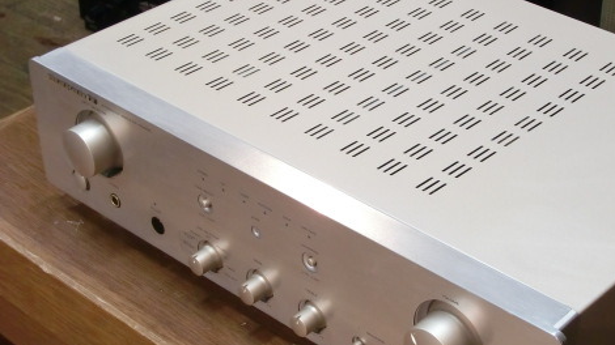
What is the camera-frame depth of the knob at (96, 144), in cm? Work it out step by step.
Edges: (91, 117), (91, 176)
Actual size across the line of sight ~ 4.0 cm
Size in pixels = 176 - 117 = 59 px
Focal length ~ 1330 px
Distance = focal length * actual size / size in pixels = 1330 * 4.0 / 59 = 90.2 cm
